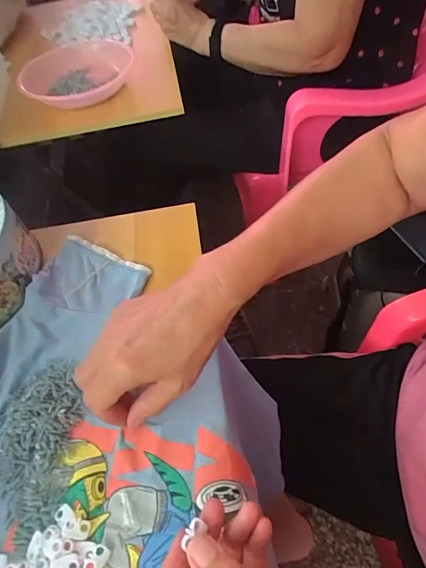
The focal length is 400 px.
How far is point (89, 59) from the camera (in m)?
0.658
